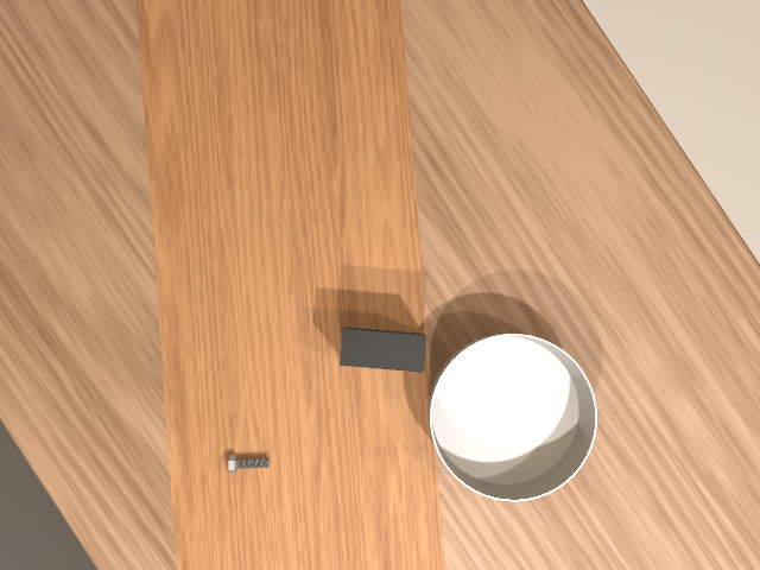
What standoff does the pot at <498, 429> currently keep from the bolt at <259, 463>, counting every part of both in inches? 5 in.
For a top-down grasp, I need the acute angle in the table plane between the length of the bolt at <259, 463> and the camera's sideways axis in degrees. 2°.
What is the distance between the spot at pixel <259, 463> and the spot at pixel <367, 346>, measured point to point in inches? 5 in.
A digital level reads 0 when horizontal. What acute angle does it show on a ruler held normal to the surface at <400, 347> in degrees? 90°.
